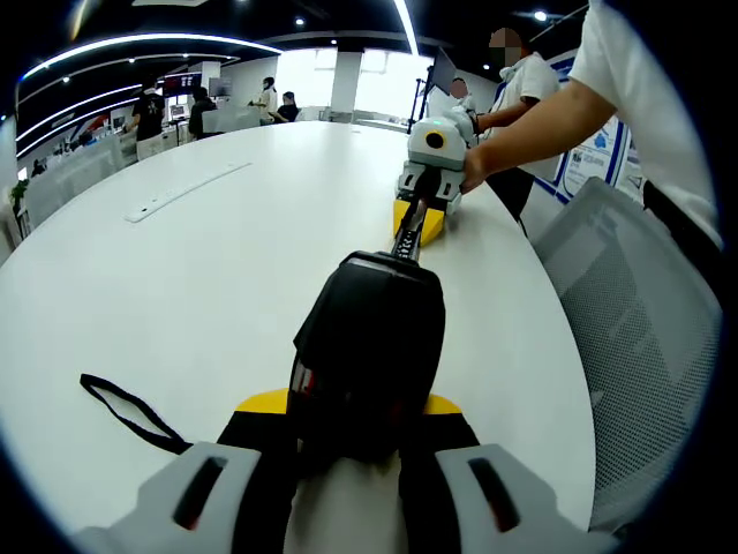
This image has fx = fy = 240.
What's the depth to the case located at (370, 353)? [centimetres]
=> Approximately 6.6 centimetres.
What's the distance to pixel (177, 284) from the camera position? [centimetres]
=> The camera is 16.8 centimetres from pixel (177, 284).
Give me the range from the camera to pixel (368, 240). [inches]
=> 10.1 inches from the camera.
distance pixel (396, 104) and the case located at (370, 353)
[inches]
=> Around 228.5 inches.
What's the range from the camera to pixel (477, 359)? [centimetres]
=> Close to 15.8 centimetres.
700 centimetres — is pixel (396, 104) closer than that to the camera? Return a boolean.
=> True
